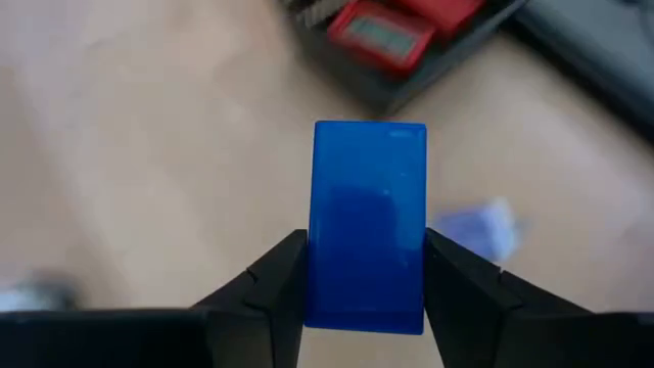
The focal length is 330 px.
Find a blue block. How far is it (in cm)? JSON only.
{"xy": [369, 180], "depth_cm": 9.7}
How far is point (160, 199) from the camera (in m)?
0.18
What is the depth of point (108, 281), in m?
0.17
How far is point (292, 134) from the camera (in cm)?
20.4
